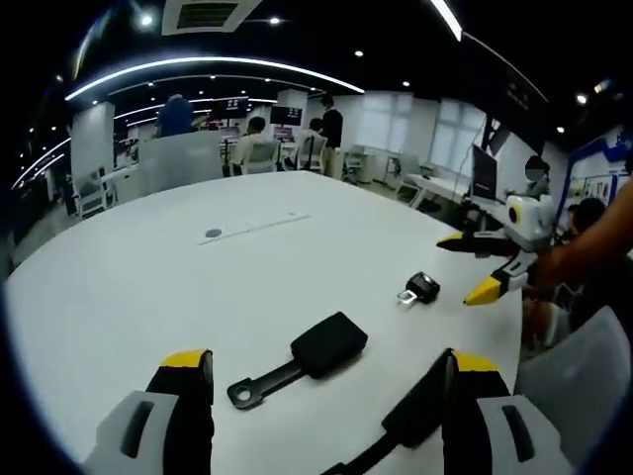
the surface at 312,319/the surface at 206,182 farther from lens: The surface at 206,182
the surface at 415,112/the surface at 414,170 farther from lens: The surface at 415,112
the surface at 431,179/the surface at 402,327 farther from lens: The surface at 431,179
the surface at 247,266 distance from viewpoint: 13.4 inches
